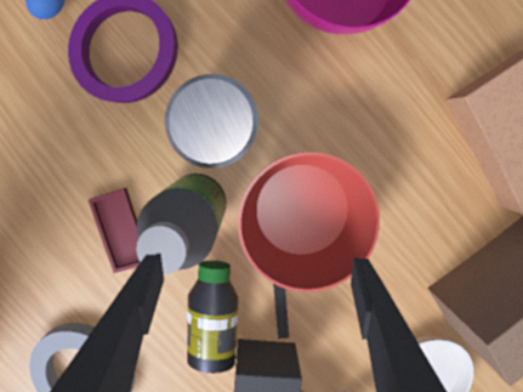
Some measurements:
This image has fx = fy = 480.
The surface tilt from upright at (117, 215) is 90°.
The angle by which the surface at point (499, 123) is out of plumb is 90°.
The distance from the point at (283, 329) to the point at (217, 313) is 0.081 metres.
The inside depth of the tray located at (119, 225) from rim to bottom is 0.008 metres.
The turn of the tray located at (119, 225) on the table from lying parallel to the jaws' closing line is 72°.
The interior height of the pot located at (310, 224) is 0.065 metres.
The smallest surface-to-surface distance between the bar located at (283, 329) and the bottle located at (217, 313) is 0.036 metres.
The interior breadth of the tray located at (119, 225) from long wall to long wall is 0.031 metres.
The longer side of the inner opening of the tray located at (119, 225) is 0.068 metres.
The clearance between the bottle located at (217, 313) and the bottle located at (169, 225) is 0.024 metres.
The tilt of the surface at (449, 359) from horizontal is 0°.
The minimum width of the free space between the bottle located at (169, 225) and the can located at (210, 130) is 0.019 metres.
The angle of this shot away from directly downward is 8°.
